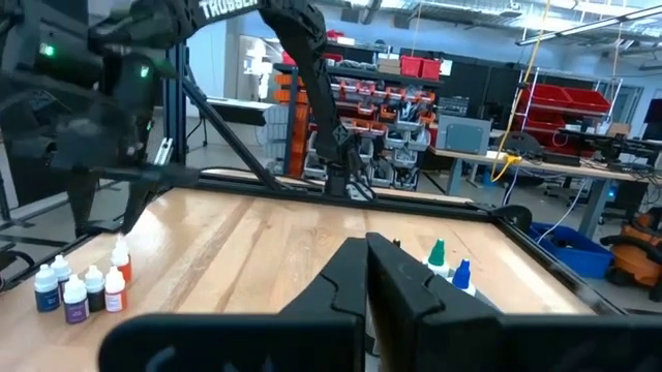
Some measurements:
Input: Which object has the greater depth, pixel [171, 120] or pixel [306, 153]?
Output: pixel [306, 153]
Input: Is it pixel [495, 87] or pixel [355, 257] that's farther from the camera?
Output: pixel [495, 87]
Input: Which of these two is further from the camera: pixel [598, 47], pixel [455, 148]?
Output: pixel [598, 47]
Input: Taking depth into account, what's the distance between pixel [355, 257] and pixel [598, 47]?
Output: 5.99 m
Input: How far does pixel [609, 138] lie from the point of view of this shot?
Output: 3.23 m
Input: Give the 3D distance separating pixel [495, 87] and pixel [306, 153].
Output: 3.57 m
